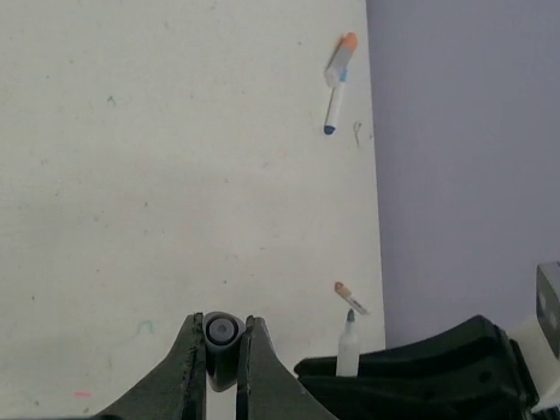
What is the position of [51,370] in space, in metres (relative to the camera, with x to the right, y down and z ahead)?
(-0.122, 0.085, 0.238)

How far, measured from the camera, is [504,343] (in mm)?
273

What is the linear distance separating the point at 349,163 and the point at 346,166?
0.067ft

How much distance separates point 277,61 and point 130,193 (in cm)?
27.0

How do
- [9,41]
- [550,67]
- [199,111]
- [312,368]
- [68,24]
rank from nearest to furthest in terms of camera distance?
1. [9,41]
2. [68,24]
3. [312,368]
4. [199,111]
5. [550,67]

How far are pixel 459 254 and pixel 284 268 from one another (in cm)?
42.1

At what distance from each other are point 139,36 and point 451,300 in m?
0.661

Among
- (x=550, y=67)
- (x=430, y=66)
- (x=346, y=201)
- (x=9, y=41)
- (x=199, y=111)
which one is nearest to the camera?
(x=9, y=41)

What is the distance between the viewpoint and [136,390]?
0.085 m

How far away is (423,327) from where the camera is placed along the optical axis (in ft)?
2.650

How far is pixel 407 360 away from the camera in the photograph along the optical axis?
0.282 meters

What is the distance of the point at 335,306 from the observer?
604 mm

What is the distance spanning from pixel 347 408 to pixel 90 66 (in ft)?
0.840

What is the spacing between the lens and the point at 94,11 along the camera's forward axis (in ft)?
0.952

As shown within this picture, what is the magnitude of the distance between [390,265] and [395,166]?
174 millimetres

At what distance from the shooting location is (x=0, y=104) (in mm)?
229

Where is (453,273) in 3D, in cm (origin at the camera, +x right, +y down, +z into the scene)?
(29.0, 10.8, 79.1)

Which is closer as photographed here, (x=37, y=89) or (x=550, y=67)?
(x=37, y=89)

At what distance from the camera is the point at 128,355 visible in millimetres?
287

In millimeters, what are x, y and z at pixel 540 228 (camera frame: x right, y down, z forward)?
(401, 29, 738)

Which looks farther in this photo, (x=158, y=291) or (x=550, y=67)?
(x=550, y=67)

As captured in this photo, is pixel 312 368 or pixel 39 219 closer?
pixel 39 219

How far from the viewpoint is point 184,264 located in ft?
1.131
